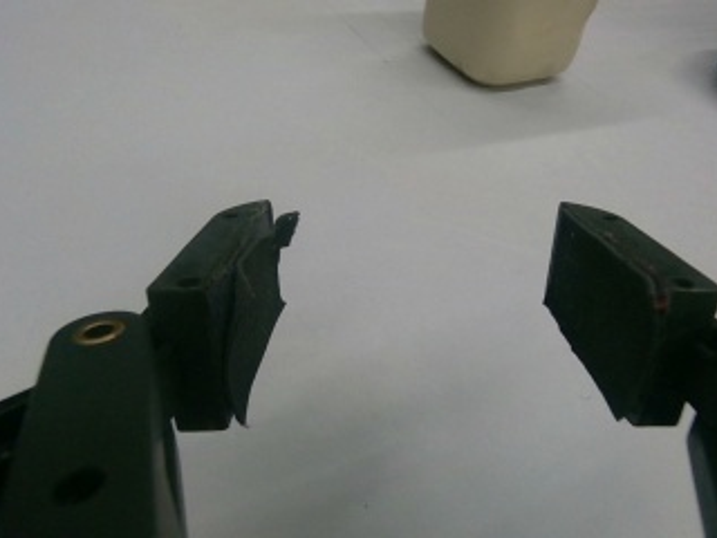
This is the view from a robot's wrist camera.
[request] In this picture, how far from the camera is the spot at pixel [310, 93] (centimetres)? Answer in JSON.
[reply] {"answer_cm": 26.8}
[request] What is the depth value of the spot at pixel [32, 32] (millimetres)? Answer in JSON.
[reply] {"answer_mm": 285}
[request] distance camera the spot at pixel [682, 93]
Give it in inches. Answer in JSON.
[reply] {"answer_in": 12.6}
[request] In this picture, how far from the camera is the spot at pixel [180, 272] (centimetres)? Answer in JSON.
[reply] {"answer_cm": 8.1}
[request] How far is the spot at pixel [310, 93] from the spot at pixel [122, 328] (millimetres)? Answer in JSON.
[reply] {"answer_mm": 219}
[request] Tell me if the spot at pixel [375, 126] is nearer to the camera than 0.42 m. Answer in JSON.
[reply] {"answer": true}
